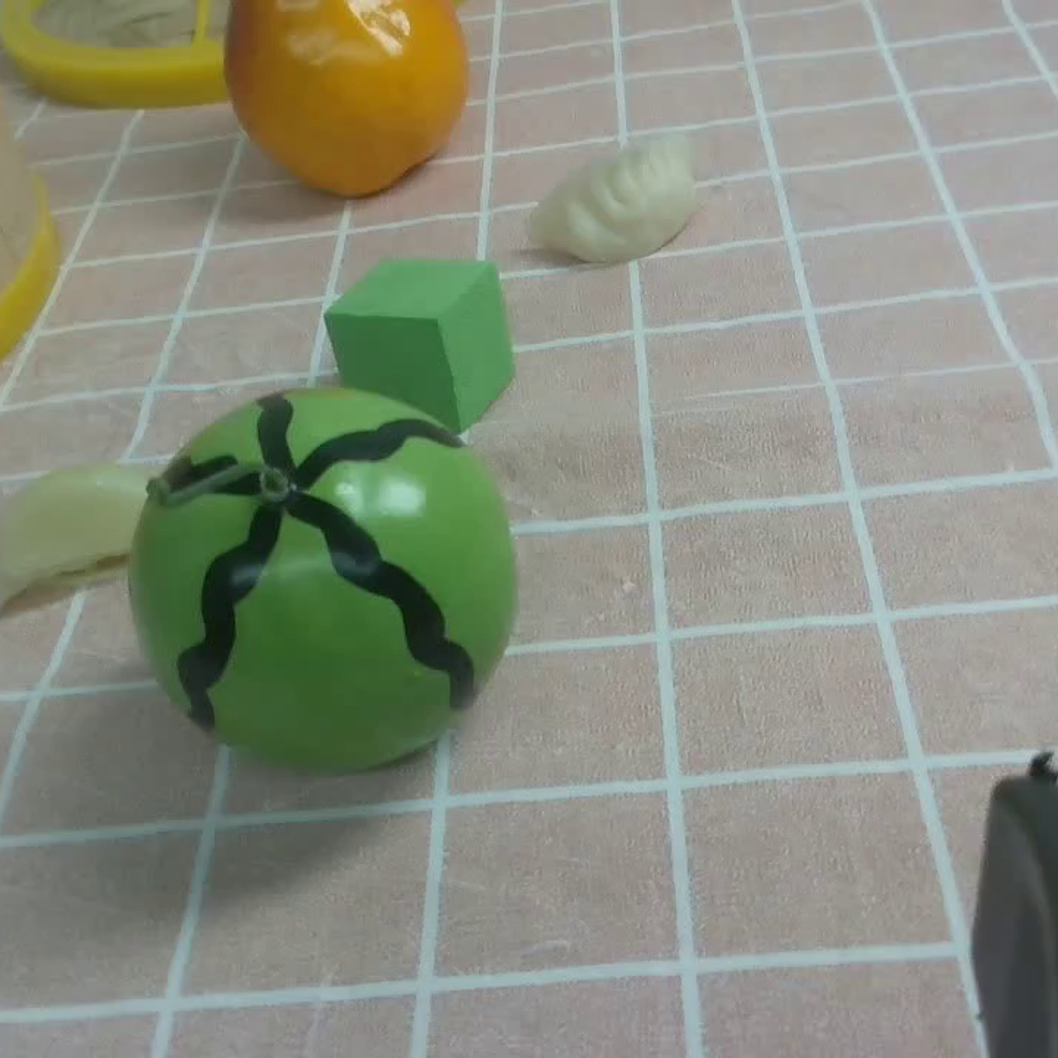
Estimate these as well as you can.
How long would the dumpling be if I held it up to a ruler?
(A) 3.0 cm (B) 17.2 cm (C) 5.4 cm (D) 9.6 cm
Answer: (C) 5.4 cm
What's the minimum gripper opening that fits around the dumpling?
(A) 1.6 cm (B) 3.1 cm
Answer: (B) 3.1 cm
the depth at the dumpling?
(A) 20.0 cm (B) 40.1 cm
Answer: (B) 40.1 cm
